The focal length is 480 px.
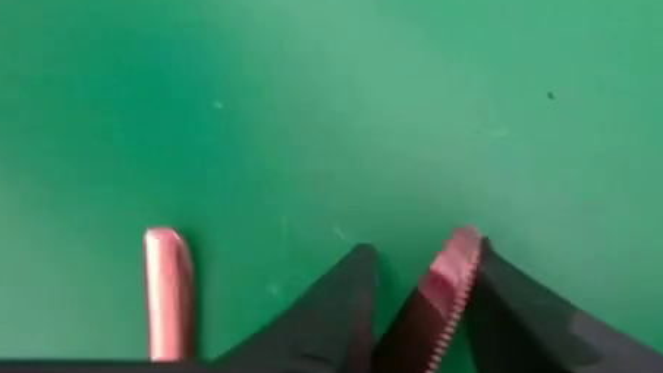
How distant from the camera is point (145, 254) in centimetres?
10.2

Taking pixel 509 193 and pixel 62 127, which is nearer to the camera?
pixel 509 193

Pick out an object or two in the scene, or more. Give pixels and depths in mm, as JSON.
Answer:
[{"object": "knife", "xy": [433, 306], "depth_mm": 90}]

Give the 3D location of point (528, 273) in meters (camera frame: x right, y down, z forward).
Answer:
(0.037, 0.016, 0.087)

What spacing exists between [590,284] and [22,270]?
0.377ft

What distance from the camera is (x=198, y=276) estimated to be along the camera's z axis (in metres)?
0.100

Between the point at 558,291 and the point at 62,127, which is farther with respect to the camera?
the point at 62,127

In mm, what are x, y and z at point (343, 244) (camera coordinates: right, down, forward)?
(3, 11, 94)

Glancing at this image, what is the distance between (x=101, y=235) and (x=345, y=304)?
0.195 feet

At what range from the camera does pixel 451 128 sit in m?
0.092

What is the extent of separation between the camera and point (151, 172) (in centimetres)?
10.4

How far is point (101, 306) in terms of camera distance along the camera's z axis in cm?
10.3

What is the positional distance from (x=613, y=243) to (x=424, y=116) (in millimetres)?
43

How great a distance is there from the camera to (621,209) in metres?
0.084

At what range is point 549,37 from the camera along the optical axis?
9.0 cm

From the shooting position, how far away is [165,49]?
4.18 inches
